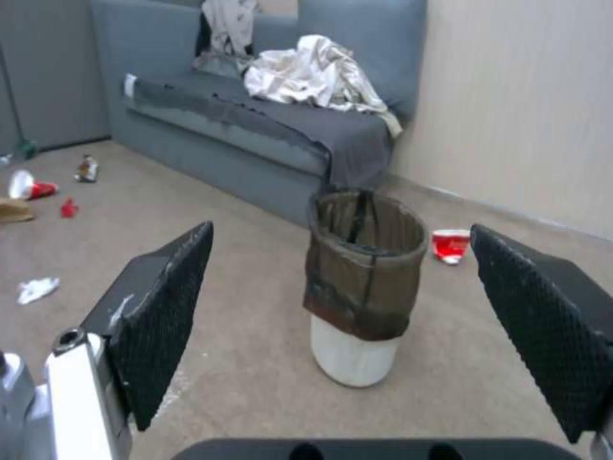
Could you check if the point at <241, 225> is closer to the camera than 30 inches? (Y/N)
N
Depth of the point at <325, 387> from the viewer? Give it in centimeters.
63.5 centimeters
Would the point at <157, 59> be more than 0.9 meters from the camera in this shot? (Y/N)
Y
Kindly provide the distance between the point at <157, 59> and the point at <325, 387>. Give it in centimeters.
167.2 centimeters
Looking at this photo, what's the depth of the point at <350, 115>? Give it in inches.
50.3 inches
